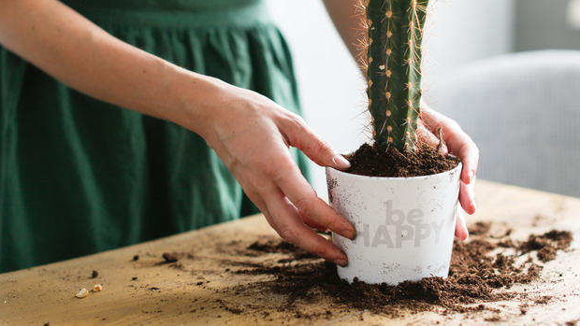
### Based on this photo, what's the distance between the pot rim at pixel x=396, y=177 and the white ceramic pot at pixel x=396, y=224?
Measured in 3D, the distance from the pot rim at pixel x=396, y=177 to the white ceramic pot at pixel x=396, y=224 is 40 mm.

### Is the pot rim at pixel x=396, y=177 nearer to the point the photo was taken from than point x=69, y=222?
yep

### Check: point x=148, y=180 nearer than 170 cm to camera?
yep

